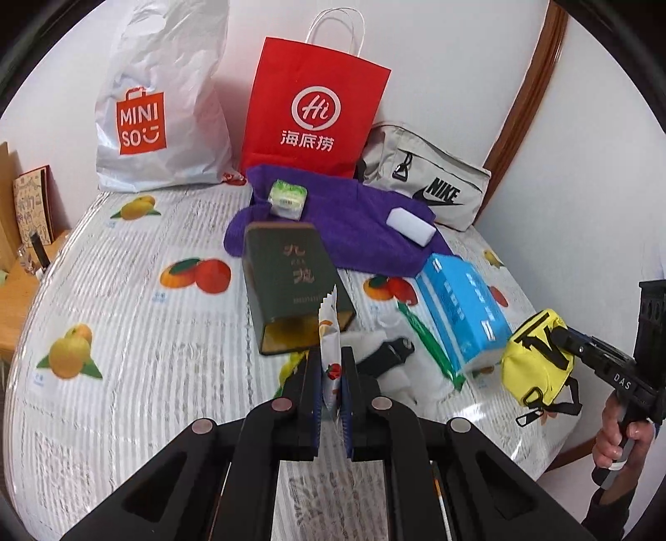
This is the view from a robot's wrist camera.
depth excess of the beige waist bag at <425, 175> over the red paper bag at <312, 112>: 4.2 inches.
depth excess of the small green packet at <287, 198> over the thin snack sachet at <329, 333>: 9.3 inches.
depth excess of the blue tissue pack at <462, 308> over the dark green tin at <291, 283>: 2.6 inches.
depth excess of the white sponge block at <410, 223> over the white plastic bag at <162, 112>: 7.5 inches.
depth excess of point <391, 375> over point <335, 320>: 2.8 inches.
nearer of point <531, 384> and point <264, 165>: Point <531, 384>.
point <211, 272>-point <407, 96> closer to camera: Point <211, 272>.
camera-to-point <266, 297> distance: 7.6 inches.
